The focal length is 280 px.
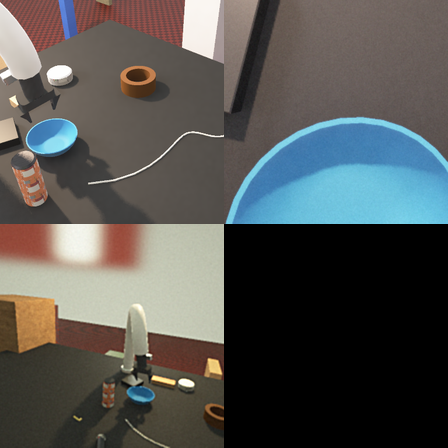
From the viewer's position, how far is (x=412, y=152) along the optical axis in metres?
0.171

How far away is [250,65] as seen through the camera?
18.0 cm

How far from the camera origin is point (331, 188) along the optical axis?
7.56 inches

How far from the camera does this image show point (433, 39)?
19.5 cm

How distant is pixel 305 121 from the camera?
19.2 centimetres

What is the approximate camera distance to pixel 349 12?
18.9cm

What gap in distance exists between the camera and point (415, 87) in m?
0.196
